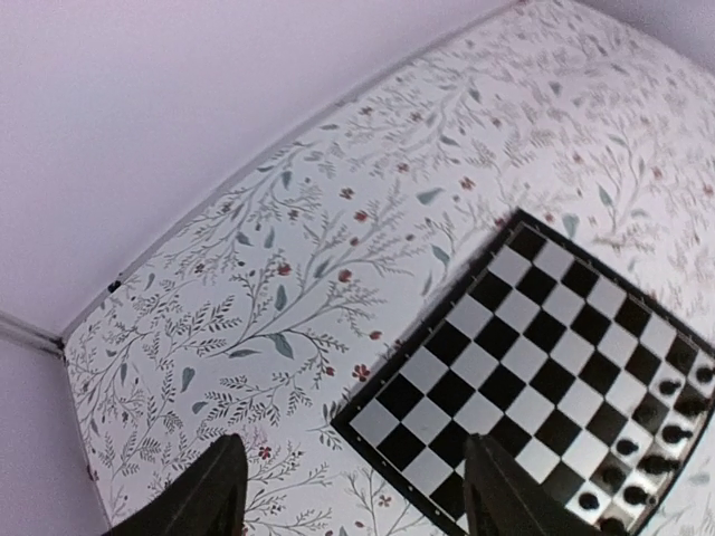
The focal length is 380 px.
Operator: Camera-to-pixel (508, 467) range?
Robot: Looks like 7.2cm.
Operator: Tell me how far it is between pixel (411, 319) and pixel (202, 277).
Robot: It comes to 27.0cm.
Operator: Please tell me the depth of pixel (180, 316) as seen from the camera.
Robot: Pixel (180, 316) sits about 44.5cm away.
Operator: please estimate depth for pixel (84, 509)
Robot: Close to 35.9cm.
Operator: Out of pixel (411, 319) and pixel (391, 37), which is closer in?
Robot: Pixel (411, 319).
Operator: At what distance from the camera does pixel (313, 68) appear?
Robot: About 48.9cm.
